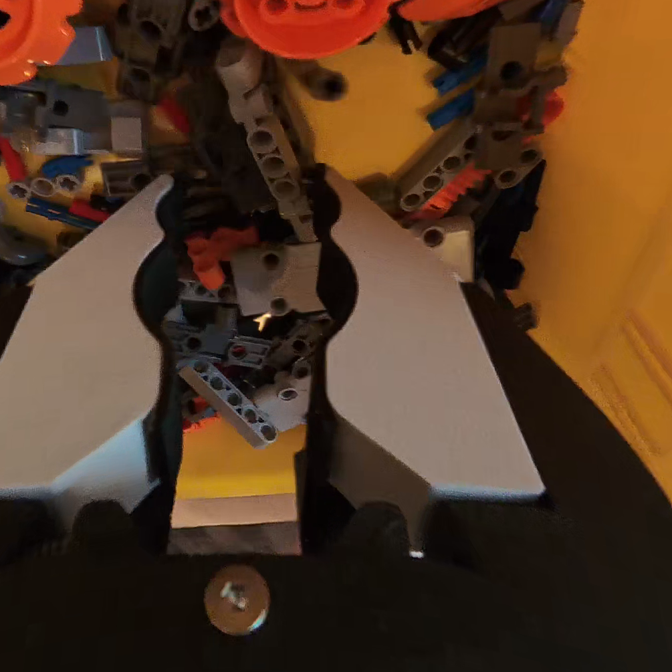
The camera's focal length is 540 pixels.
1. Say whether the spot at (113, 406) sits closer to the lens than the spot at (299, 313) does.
Yes
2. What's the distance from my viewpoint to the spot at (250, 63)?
0.102 metres
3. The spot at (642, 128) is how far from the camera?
0.119 metres
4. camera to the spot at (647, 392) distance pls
0.148 metres
